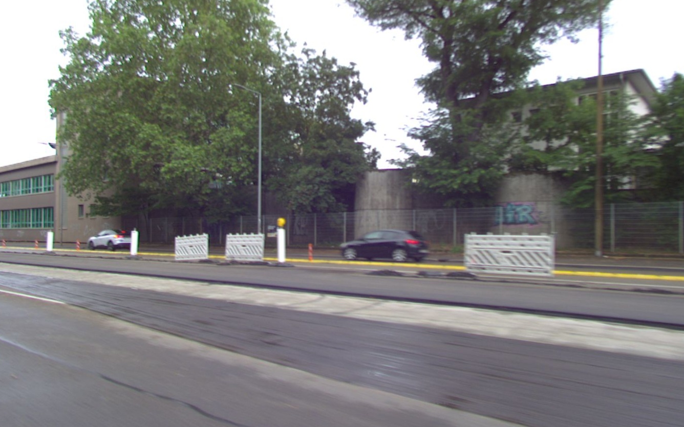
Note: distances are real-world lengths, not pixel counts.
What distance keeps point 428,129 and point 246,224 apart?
1738cm

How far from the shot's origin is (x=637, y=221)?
26.5 meters

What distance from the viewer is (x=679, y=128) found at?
21.1 metres

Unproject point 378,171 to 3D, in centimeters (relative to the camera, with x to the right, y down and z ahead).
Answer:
(224, -260, 3265)

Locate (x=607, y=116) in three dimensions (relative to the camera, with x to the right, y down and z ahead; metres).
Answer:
(12.42, -4.41, 24.92)

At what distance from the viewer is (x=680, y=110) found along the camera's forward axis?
2103 cm

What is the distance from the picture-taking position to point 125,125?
36813 mm

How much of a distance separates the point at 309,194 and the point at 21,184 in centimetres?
5253

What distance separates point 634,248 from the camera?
24100 mm

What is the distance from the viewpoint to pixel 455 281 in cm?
1191

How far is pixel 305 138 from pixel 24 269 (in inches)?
850

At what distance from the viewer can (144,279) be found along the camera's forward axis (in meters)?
14.8

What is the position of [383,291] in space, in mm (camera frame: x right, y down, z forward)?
(860, 1588, 10816)

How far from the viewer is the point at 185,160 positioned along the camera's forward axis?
37471 mm

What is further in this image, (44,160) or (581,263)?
(44,160)

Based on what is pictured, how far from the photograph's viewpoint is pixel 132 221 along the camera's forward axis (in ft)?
165

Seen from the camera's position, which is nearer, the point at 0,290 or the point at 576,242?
the point at 0,290

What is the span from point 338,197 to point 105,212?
24874 millimetres

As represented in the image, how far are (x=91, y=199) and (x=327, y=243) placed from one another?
1211 inches

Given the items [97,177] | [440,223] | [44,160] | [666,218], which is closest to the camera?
[666,218]

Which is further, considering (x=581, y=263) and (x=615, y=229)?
(x=615, y=229)

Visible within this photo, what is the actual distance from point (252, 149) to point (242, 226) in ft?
19.8

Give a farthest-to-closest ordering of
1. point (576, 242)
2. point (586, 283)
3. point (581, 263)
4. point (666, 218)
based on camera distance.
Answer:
point (576, 242), point (666, 218), point (581, 263), point (586, 283)
